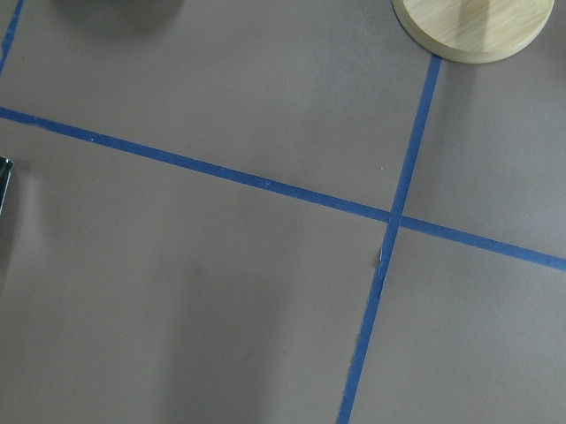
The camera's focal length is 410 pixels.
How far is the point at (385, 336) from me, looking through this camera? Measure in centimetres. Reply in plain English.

The point at (385, 336) is at a depth of 35.8 cm.

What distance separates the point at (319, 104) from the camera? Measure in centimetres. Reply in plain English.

Looking through the camera, the point at (319, 104) is about 38.1 cm away.

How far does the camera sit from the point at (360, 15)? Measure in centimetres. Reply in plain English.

The camera is separated from the point at (360, 15) by 39.0 cm.

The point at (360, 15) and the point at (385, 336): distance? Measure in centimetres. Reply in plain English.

The straight-line distance between the point at (360, 15) and the point at (385, 336) is 29.9 cm.

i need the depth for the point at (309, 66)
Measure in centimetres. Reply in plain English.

The distance between the lens and the point at (309, 66) is 38.5 cm.

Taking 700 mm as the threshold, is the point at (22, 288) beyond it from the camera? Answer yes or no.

No

